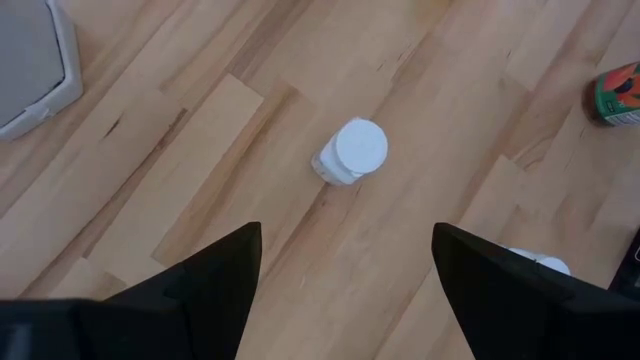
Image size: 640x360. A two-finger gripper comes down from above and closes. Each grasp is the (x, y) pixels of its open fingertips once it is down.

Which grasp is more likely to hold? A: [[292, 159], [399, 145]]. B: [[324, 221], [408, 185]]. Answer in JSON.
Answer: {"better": "A", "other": "misses"}

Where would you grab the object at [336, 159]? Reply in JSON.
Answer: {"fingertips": [[332, 118], [365, 190]]}

